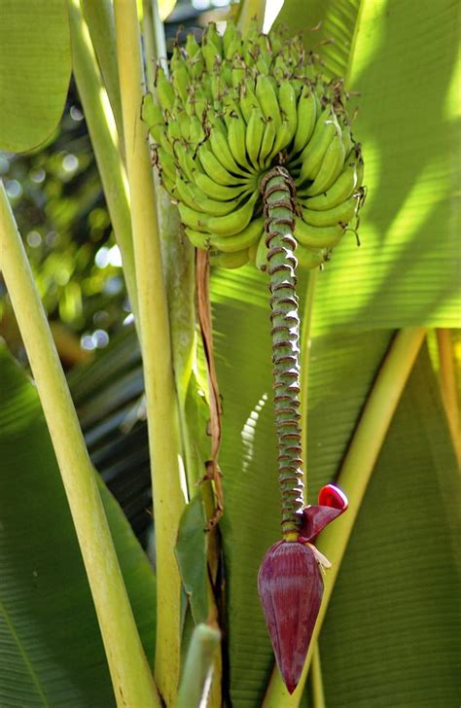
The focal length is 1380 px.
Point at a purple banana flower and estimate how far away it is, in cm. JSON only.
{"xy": [297, 585], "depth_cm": 186.7}
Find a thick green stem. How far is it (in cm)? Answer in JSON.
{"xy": [153, 355], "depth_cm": 240.4}
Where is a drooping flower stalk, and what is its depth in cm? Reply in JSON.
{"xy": [284, 341], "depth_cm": 190.8}
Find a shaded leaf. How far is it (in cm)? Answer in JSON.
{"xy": [194, 557], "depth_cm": 216.7}
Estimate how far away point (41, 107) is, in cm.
238.0
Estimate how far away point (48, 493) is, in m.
2.699
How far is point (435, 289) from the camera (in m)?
2.705
